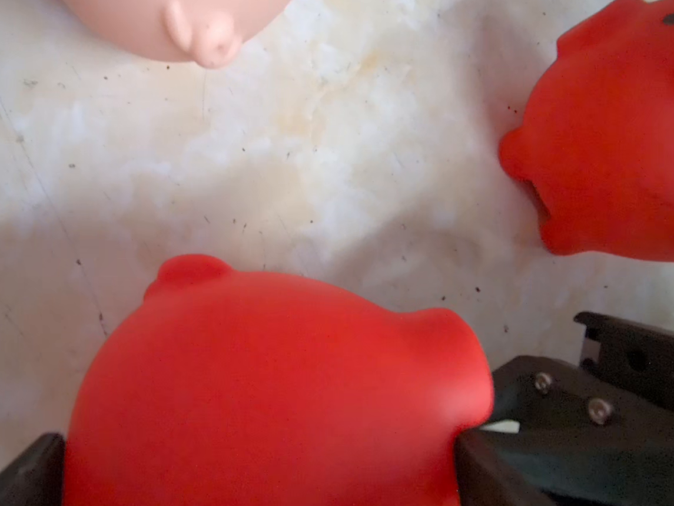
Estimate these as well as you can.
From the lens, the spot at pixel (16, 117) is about 12.4 cm away.
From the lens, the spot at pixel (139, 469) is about 7.0 cm away.
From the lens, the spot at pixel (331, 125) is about 19.6 cm away.
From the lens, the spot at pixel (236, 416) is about 7.6 cm away.
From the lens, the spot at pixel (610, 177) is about 20.6 cm away.
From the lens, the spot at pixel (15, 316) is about 12.2 cm away.
